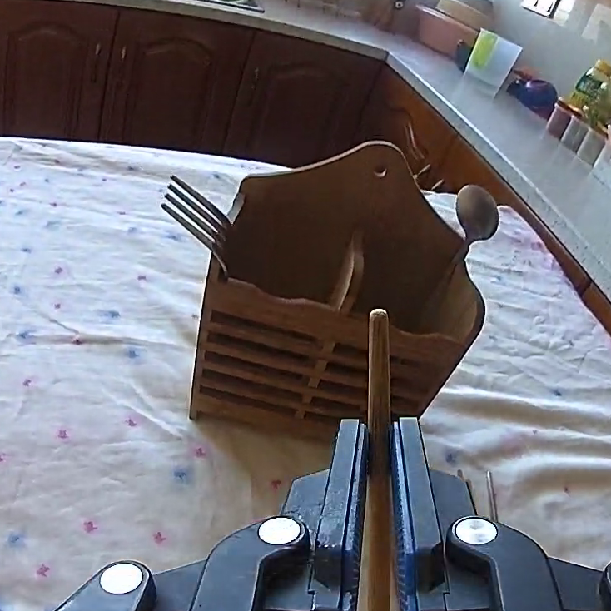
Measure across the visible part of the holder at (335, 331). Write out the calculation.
Physical size ~ 16.0 cm
Edge pixels: (199, 318), (468, 267)
Size in the image = sqrt((468 - 199)**2 + (318 - 267)**2) = 274 px
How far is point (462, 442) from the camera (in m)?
0.383
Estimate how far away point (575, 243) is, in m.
0.688
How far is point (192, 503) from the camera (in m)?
0.268
